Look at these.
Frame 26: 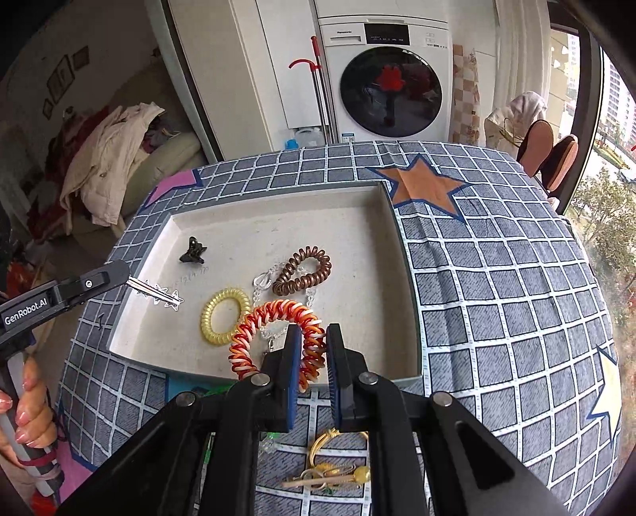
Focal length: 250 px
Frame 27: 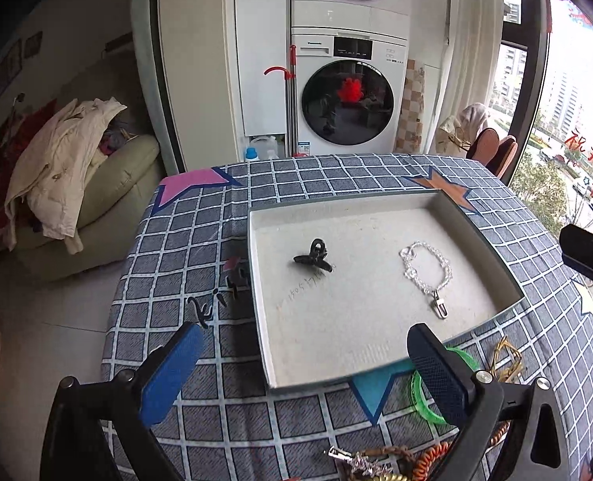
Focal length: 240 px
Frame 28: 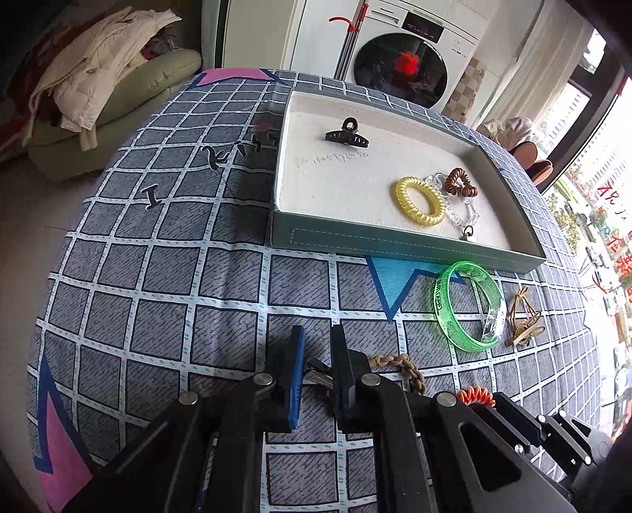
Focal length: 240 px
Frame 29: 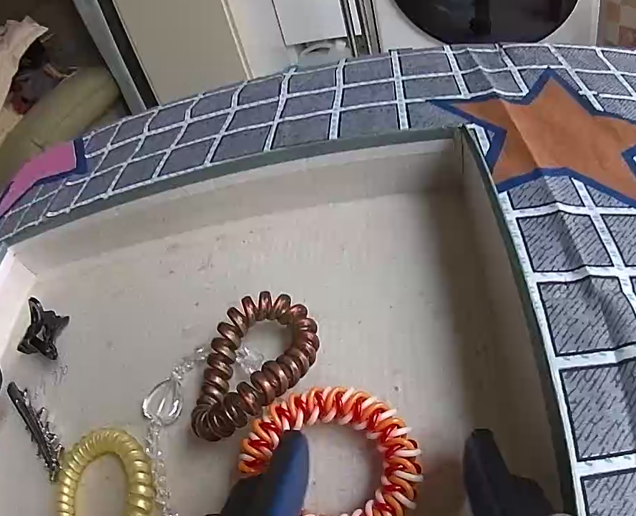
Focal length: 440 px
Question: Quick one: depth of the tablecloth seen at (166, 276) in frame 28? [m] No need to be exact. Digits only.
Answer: 0.13

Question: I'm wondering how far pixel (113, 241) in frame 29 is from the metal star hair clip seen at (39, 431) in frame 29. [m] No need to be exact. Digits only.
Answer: 0.12

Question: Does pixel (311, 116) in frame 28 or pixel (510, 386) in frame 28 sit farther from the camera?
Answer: pixel (311, 116) in frame 28

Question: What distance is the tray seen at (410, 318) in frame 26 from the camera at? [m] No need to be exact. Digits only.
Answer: 0.17

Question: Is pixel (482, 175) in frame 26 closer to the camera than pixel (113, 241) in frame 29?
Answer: No.

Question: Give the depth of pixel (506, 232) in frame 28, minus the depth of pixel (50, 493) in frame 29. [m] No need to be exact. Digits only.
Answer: 0.09

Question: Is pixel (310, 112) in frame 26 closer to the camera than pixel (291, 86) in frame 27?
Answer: No.

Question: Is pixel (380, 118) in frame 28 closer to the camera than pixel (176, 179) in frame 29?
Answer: No.

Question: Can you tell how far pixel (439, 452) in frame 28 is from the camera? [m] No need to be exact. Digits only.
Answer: 0.05

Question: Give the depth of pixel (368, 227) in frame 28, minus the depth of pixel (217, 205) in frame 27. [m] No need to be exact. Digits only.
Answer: -0.23

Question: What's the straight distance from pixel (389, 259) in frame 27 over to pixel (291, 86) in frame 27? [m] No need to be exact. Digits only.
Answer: 0.93

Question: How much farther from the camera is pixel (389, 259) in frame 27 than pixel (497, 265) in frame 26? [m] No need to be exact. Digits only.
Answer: 0.07

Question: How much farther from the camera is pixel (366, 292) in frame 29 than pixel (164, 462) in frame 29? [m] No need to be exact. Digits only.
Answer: 0.03

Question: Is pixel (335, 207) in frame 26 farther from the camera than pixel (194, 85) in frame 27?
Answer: No.

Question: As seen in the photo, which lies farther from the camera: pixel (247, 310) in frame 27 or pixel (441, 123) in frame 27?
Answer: pixel (441, 123) in frame 27

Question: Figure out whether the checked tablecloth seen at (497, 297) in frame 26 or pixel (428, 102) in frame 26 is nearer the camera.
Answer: checked tablecloth seen at (497, 297) in frame 26

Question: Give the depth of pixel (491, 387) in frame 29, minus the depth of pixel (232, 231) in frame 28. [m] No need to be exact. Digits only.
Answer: -0.02

